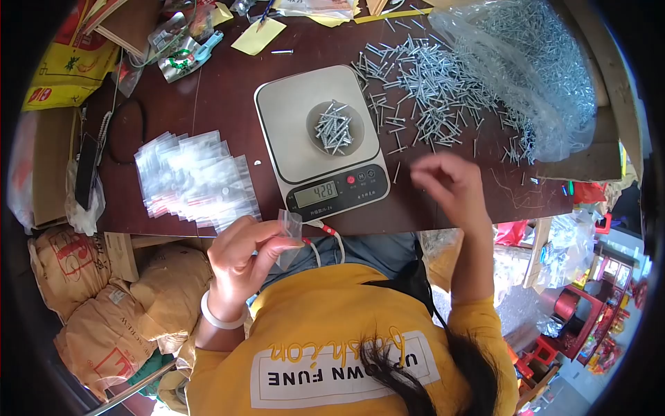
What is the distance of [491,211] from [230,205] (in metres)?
0.50

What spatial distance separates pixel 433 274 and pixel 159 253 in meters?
0.94

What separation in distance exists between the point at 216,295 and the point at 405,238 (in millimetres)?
326

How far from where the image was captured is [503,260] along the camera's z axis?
876mm

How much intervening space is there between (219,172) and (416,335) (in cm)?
34.4

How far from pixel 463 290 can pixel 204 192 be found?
44.7 centimetres

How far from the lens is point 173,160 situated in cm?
26.6

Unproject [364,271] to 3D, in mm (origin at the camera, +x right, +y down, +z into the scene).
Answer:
(53, 108, 343)

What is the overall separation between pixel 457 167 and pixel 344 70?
19.4 cm

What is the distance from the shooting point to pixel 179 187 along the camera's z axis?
0.28 meters

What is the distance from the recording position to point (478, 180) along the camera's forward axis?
0.21 metres

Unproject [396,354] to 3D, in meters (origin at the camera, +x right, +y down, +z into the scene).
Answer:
(0.070, 0.163, 0.186)

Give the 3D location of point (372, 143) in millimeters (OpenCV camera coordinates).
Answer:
(52, -84, 271)

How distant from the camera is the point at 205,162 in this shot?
10.92 inches

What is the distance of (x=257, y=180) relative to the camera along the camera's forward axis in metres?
0.30

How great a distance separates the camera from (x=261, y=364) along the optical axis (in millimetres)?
171

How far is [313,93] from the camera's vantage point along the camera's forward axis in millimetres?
254

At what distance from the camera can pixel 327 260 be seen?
0.35 metres
